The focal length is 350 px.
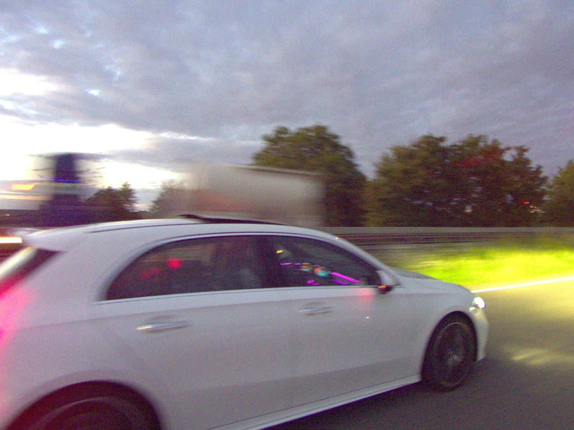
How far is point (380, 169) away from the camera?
26.8m

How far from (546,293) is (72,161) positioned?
1393cm

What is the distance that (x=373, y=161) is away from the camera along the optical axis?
29.5 meters

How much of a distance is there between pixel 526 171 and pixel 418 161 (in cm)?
1635

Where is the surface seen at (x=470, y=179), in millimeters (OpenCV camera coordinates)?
(18386, -3402, 34339)

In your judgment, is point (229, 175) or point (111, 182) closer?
point (111, 182)

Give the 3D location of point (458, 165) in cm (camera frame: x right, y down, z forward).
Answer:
(1467, -404, 2926)

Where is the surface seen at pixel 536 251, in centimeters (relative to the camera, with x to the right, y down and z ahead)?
(817, 116, 1104)

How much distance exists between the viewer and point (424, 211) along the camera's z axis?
29227 mm

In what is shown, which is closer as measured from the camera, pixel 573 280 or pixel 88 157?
pixel 573 280

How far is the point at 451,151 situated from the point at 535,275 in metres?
23.0

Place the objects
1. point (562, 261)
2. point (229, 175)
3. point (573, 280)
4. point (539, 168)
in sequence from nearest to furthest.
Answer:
point (573, 280) < point (562, 261) < point (229, 175) < point (539, 168)

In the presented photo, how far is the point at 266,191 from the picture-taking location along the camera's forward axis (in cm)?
1534

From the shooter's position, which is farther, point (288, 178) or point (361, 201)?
point (361, 201)

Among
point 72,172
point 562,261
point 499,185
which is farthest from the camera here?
point 499,185

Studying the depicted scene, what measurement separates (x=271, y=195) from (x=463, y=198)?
2460cm

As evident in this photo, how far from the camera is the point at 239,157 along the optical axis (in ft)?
49.6

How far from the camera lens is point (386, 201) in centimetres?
2687

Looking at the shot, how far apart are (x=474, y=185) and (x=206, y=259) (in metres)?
34.1

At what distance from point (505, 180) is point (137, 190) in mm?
31470

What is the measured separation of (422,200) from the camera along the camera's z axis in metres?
28.4

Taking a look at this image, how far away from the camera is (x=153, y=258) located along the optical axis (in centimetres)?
213

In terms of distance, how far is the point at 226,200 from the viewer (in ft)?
49.1
